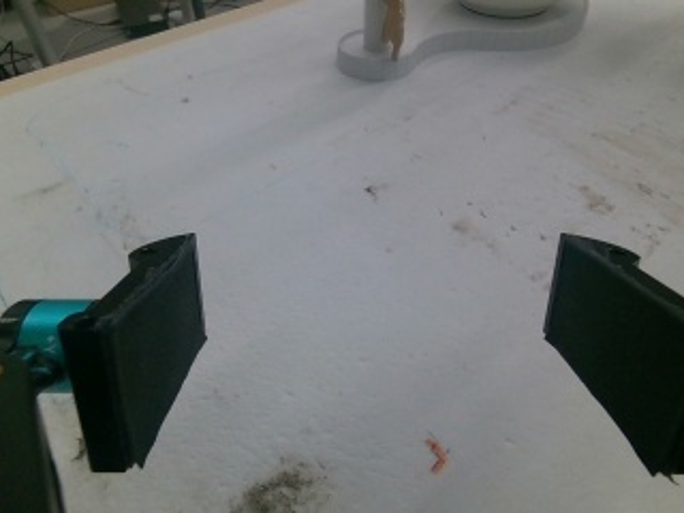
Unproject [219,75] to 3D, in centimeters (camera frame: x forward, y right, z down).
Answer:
(33.9, -9.1, -13.3)

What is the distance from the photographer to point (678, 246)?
0.221m

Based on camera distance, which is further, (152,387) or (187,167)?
(187,167)

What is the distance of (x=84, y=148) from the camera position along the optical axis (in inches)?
10.90

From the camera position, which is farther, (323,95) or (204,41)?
(204,41)

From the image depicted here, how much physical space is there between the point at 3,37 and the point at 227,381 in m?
2.141

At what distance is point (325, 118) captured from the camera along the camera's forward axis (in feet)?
0.981

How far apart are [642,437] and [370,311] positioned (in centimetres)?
12.3

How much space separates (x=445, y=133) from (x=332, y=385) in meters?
0.181

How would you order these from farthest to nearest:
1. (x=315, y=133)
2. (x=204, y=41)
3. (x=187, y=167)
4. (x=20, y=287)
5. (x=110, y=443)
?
(x=204, y=41)
(x=315, y=133)
(x=187, y=167)
(x=20, y=287)
(x=110, y=443)

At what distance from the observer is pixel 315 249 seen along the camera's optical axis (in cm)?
21.9

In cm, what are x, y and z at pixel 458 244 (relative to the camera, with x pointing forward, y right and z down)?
(22.2, 5.5, -0.6)

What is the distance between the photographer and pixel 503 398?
0.169 metres

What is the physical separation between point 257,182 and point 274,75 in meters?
0.126

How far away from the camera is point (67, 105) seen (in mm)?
311

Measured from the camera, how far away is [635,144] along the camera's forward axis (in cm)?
27.9

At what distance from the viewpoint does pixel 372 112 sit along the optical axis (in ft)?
0.998
